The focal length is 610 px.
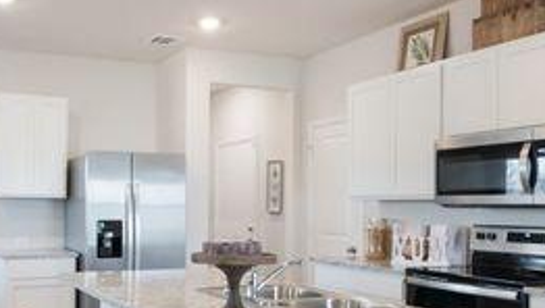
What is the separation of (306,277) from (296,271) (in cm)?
16

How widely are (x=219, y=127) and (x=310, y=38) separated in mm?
2430

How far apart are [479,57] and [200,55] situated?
228cm

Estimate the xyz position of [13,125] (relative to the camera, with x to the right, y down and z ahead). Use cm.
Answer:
(-218, -25, 481)

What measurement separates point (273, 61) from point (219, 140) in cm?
181

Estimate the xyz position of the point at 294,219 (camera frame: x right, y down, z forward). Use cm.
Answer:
(16, 61, 581)

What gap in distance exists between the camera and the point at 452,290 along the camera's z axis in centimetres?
361

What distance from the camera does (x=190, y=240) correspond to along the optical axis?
5.33 metres

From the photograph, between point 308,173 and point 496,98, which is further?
point 308,173

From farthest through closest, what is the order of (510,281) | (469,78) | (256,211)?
1. (256,211)
2. (469,78)
3. (510,281)

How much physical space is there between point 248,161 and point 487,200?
337 cm

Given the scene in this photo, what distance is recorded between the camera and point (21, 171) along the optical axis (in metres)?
4.85

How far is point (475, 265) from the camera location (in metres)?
4.14

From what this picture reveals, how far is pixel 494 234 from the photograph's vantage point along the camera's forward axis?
161 inches

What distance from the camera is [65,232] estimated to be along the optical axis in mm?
5332

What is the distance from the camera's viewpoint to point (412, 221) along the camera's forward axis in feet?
15.7

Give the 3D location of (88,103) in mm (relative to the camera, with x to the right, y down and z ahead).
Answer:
(-1718, -486, 5490)

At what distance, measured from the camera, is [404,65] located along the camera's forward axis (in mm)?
4782

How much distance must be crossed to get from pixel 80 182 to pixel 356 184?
2.19 m

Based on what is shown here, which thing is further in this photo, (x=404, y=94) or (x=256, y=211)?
(x=256, y=211)

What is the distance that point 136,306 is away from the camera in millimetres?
2217

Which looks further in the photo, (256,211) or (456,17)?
(256,211)

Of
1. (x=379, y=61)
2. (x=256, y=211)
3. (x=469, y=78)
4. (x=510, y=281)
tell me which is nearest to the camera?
(x=510, y=281)
